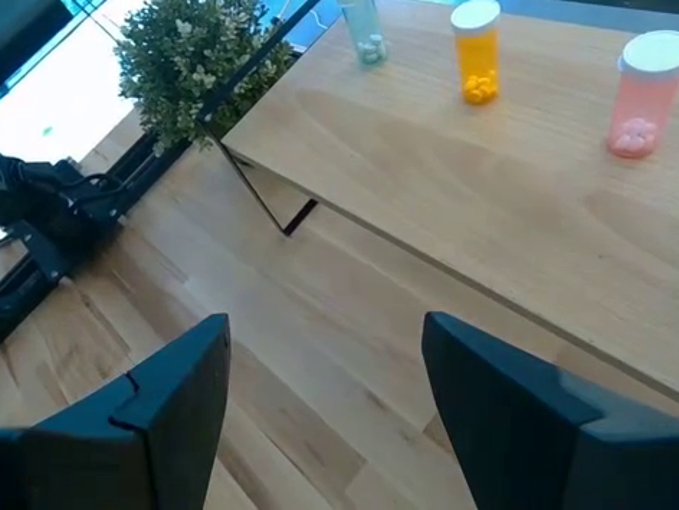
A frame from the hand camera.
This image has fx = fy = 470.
Q: In pixel coordinates, is x of the pink bottle seen at x=659, y=51 minus x of the white cap seen at x=474, y=19 negative or positive?
A: positive
Q: Which direction, as seen by the camera, would carry the white cap seen at x=474, y=19 toward the pink bottle seen at x=659, y=51 rather than away from it: right or left?
A: right
